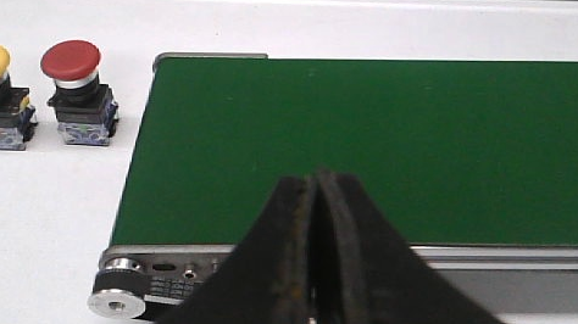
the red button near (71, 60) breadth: 3.7cm
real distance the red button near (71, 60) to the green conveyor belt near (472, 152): 26.9cm
